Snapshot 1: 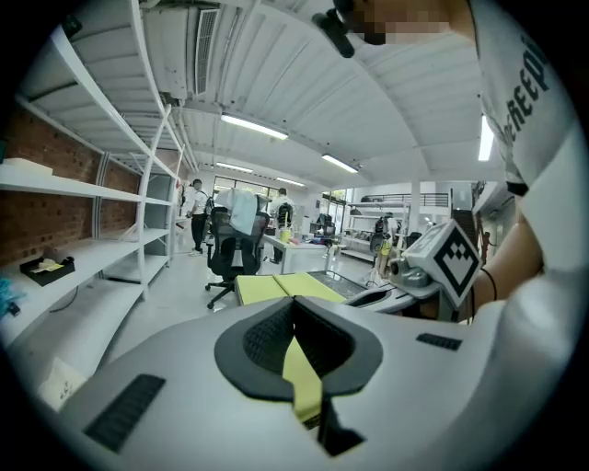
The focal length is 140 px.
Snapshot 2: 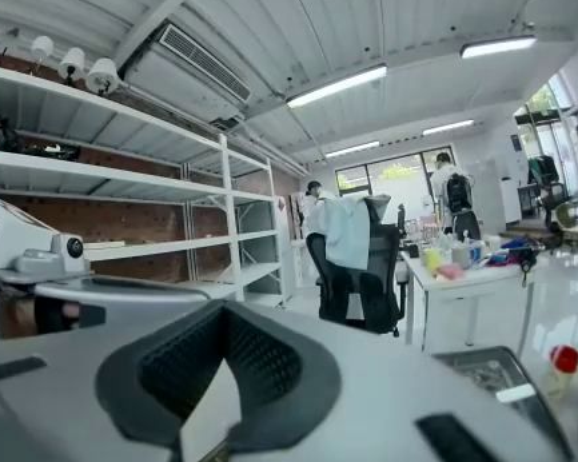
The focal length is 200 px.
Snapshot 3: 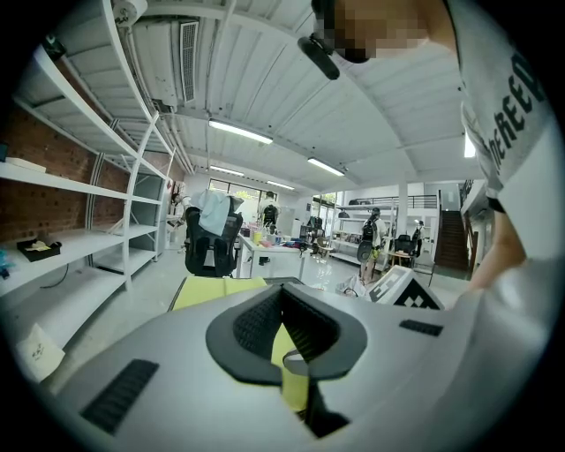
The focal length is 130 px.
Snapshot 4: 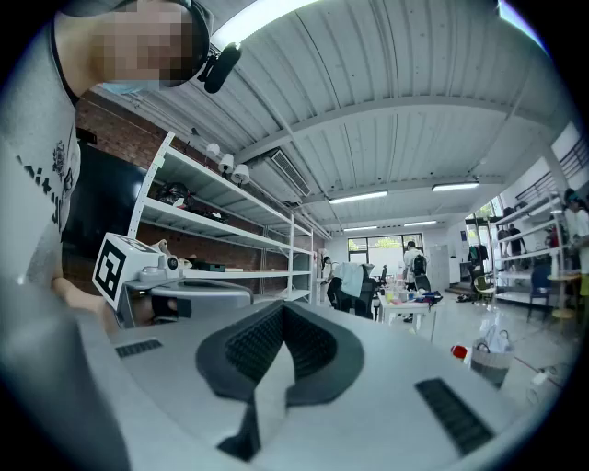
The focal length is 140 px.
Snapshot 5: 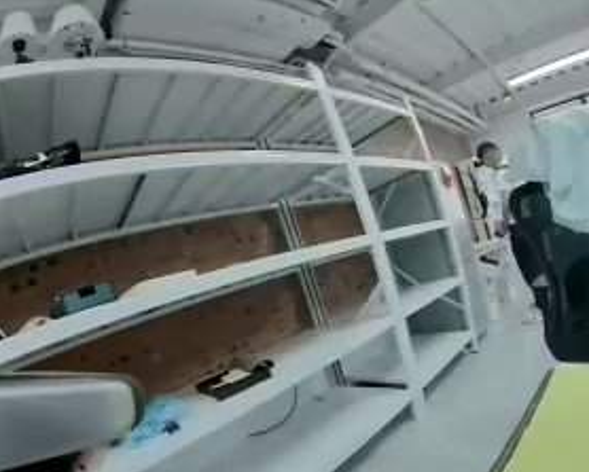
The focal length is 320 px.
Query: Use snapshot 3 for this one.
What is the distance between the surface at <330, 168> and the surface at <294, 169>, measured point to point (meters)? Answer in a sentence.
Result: The distance separating the surface at <330, 168> and the surface at <294, 169> is roughly 1.49 m.
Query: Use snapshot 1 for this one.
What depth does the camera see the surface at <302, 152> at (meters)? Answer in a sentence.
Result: The estimated depth of the surface at <302, 152> from the camera is 3.42 m.
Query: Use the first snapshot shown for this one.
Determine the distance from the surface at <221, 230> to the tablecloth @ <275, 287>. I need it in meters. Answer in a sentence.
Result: The segment joining the surface at <221, 230> and the tablecloth @ <275, 287> has a length of 0.82 m.
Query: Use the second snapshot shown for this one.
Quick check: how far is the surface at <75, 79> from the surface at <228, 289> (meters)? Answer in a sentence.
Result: The distance from the surface at <75, 79> to the surface at <228, 289> is 1.90 m.
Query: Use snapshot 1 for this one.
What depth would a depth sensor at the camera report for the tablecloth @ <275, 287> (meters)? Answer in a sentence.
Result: Seen from the camera, the tablecloth @ <275, 287> lies at a depth of 0.59 m.
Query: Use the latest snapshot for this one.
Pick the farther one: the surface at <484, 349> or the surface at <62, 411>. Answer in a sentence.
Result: Seen from the camera, of the surface at <484, 349> and the surface at <62, 411> the further one is the surface at <484, 349>.
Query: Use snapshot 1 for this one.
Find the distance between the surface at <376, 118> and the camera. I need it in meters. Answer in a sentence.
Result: Relative to the camera, the surface at <376, 118> sits at a depth of 1.73 m.
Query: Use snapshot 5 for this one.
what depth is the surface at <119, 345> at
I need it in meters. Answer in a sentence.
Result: The surface at <119, 345> appears at a camera distance of 1.31 m.
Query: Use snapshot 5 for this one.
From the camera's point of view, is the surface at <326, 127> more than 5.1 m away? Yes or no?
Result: No.
